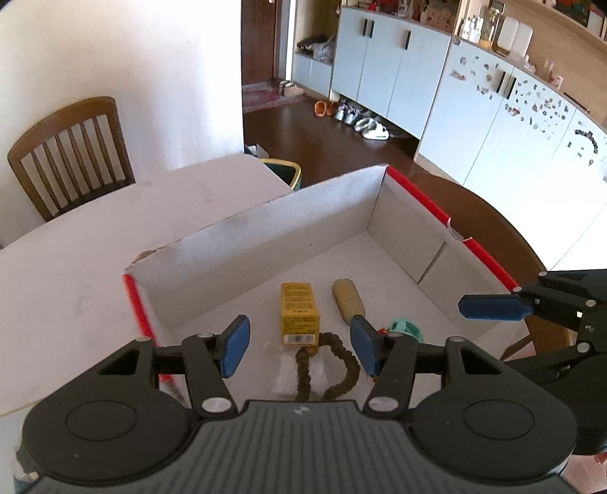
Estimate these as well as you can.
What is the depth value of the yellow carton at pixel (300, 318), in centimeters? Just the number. 22.4
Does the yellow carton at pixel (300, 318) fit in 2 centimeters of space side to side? No
